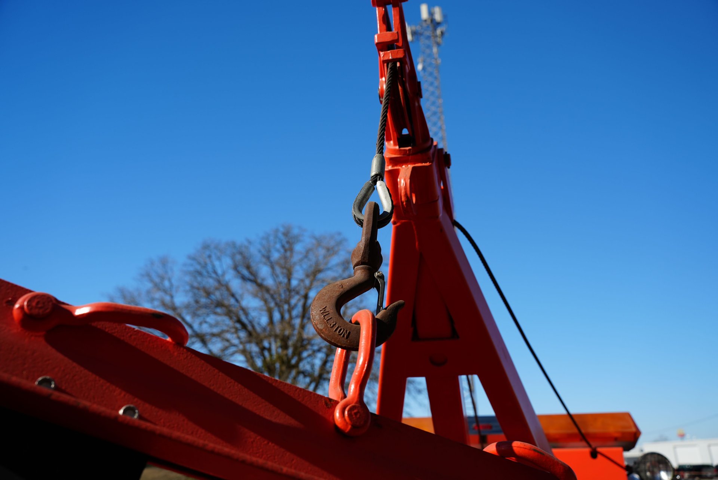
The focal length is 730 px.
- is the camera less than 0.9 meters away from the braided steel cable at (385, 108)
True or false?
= false
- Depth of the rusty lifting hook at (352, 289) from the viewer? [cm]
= 102.4
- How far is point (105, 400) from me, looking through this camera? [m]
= 0.821
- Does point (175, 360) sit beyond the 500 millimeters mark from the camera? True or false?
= true
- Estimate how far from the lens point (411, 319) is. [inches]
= 72.8
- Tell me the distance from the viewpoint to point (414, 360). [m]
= 1.885
